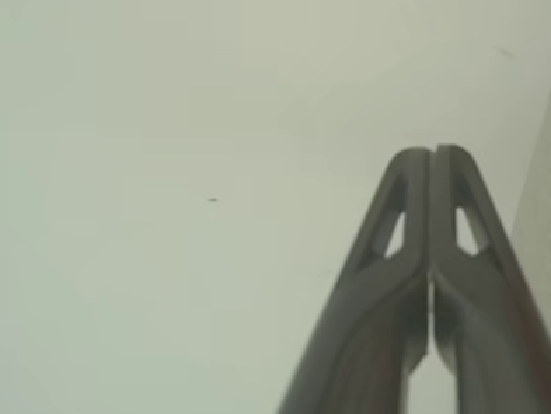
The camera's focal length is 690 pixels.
Operator: does the camera sit more than 0.3 m from the surface at column 485, row 111
Yes or no?
Robot: Yes
Operator: is the camera less than 1.3 m away from the surface at column 349, row 4
Yes or no?
Robot: Yes
Operator: Answer this for the image: the surface at column 261, row 351 closer to the camera than the surface at column 282, row 104? Yes or no?
Robot: No
Operator: What's the distance from my viewpoint to the surface at column 52, row 23? [m] No need to be exact. Just the number.
Robot: 0.61
